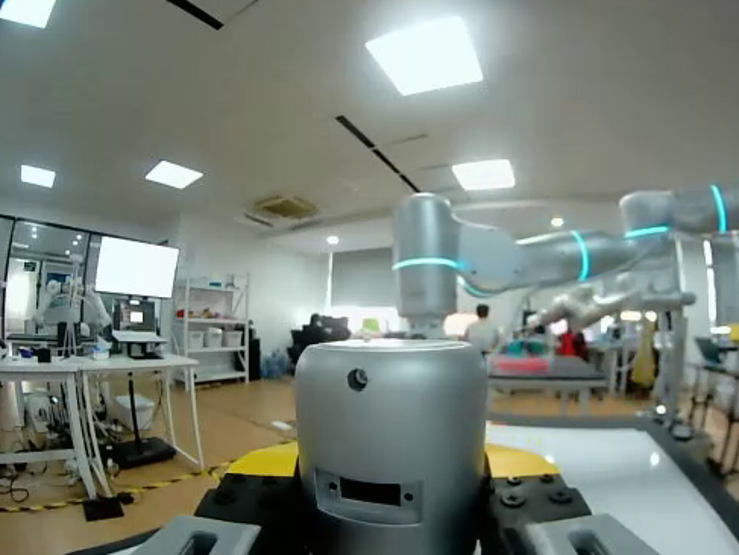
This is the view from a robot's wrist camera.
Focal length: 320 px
Prompt: Say which is more distant from the camera: the point at x=132, y=299 or the point at x=584, y=372.
Response: point at x=132, y=299

Prompt: Say which is more distant from the camera: the point at x=235, y=73 or the point at x=199, y=238.
Response: point at x=199, y=238

Prompt: Say which is more distant from the camera: the point at x=522, y=75 or the point at x=182, y=334.
Response: point at x=182, y=334

Prompt: How far off is the point at x=278, y=103 from whoever took this picture, in m?
Response: 2.22

Prompt: Could you work out the distance between the point at x=278, y=103 and the point at x=522, y=75, in m?
Response: 1.81

